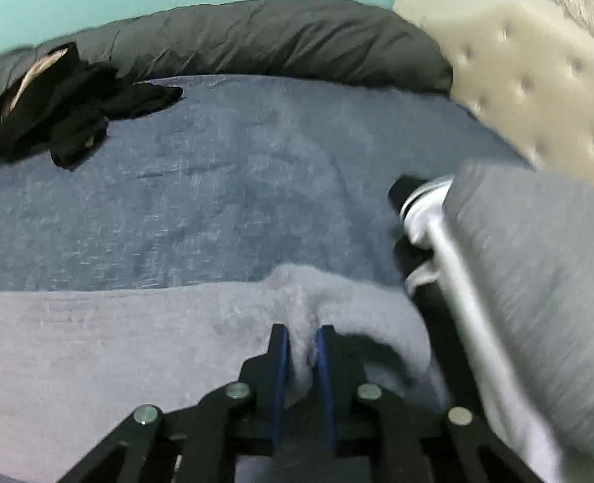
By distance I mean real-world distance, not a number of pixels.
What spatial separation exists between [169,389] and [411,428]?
0.496 ft

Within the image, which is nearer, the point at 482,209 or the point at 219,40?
the point at 482,209

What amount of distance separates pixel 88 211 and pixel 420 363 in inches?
12.48

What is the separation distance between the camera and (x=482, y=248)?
142mm

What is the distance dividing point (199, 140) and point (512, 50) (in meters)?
0.617

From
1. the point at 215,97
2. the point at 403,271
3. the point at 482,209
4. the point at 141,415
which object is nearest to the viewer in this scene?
the point at 141,415

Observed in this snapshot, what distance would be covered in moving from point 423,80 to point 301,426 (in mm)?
693

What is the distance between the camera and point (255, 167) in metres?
0.322

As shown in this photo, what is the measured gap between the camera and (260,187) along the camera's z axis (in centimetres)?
30.1

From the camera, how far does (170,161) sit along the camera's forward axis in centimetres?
31.5

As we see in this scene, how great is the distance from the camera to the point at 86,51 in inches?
16.40

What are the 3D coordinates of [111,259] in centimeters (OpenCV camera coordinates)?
(-15.9, 1.3, 22.0)

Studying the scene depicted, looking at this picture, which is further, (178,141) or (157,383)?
(178,141)

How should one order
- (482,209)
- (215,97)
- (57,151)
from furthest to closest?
(215,97) > (57,151) > (482,209)

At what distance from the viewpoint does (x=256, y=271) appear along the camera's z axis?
0.233 metres

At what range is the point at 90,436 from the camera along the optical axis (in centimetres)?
12.0

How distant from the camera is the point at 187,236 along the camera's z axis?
246 millimetres

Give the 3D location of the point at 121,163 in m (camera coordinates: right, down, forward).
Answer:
(-0.211, -0.096, 0.306)

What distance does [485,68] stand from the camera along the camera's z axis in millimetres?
479

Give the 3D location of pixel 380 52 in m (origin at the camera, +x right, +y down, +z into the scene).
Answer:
(0.176, -0.407, 0.526)

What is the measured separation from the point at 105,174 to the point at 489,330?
0.384m

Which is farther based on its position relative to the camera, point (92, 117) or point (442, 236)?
point (92, 117)

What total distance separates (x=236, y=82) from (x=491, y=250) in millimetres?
501
